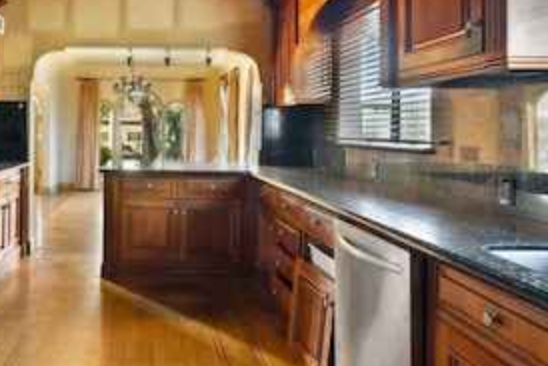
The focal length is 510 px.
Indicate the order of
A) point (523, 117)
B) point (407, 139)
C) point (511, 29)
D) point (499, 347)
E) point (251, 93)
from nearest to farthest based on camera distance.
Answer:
point (499, 347) → point (511, 29) → point (523, 117) → point (407, 139) → point (251, 93)

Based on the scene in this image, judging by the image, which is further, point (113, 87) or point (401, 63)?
point (113, 87)

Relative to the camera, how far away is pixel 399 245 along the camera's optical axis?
201 centimetres

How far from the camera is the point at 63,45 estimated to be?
14.8ft

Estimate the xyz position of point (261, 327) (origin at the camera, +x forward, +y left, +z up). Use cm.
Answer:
(337, 13, -88)

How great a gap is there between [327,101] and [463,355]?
9.05ft

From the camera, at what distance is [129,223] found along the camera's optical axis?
158 inches

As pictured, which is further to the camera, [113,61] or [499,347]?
[113,61]

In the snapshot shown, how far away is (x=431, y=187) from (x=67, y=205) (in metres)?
6.26

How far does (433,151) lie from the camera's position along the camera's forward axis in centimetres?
297

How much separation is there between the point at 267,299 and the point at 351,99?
1569mm

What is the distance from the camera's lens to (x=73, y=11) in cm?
451

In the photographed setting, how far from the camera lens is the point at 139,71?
376 inches

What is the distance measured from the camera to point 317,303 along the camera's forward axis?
2.81m

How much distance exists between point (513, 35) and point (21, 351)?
104 inches

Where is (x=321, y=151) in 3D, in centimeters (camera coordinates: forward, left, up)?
(460, -33, 29)

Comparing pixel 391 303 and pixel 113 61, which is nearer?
pixel 391 303

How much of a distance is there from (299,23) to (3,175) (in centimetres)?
265

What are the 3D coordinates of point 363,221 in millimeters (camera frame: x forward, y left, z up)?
(2257, -316, -139)

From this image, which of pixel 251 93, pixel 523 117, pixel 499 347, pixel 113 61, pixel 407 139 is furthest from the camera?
pixel 113 61

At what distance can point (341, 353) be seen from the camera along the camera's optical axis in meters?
2.49

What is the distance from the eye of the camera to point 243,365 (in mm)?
2828

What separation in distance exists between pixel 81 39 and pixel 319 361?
3.53 m
